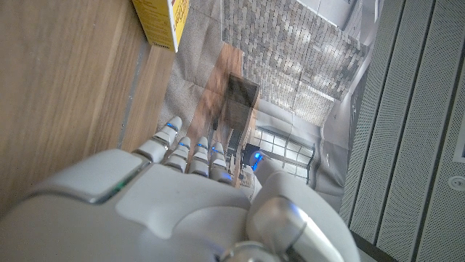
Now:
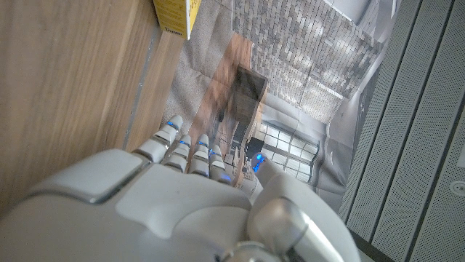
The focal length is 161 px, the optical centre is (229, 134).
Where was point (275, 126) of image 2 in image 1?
[270, 132]
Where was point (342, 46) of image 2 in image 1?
[330, 50]
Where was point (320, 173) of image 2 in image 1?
[318, 176]
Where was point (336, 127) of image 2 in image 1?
[330, 129]
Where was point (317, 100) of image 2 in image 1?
[309, 103]
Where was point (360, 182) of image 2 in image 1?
[360, 182]
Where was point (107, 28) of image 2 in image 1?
[92, 46]
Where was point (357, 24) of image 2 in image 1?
[342, 29]
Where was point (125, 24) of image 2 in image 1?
[111, 41]
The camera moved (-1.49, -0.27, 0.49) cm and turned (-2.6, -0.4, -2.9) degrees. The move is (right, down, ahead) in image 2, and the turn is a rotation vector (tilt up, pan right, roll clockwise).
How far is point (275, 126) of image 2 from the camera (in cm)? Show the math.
In image 1: (270, 132)
Lens distortion: small
With the camera's turn undone = (270, 132) rotated by (2.6, 0.4, 2.9) degrees = (271, 127)
Shift in x = 271 - 275 = -4 px, too small to triangulate
Depth ≈ 63.0 cm
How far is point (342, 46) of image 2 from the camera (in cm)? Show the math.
In image 1: (330, 50)
Lens distortion: small, but non-square pixels can throw off triangulation
Depth ≈ 67.5 cm
